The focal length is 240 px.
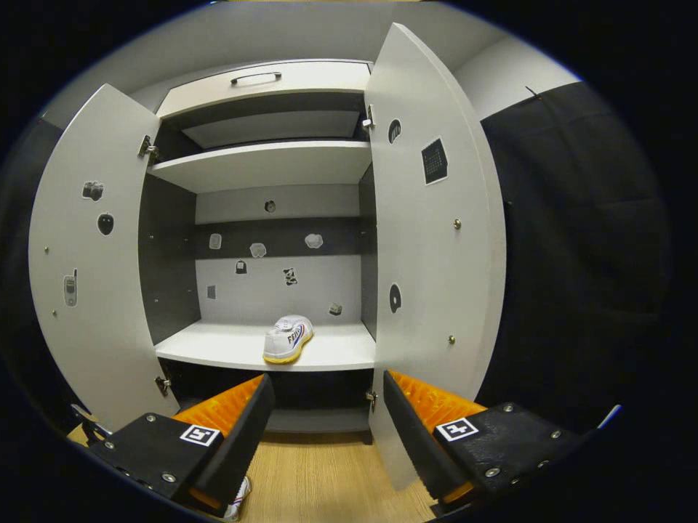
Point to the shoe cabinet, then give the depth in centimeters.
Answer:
(272,240), 64.0 centimeters

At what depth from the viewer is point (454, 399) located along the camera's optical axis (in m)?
0.096

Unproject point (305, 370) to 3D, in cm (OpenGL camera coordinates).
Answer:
(-7.5, -22.6, -37.3)

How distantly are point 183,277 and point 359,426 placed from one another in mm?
627

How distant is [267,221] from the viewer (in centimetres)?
63.6

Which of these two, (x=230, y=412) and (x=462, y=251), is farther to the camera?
(x=462, y=251)

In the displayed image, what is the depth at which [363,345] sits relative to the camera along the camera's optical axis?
46.9cm

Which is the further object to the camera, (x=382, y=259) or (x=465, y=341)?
(x=382, y=259)

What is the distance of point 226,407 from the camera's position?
3.45 inches

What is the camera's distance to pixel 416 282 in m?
0.231

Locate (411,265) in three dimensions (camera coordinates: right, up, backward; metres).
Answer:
(0.069, -0.005, -0.244)

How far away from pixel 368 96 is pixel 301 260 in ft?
1.690

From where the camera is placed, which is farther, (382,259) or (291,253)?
(291,253)

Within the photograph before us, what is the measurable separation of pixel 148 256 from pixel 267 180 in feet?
1.241

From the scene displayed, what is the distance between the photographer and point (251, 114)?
16.65 inches

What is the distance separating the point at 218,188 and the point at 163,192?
0.191 metres

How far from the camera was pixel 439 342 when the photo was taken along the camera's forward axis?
0.582 feet

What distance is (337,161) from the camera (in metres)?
0.470
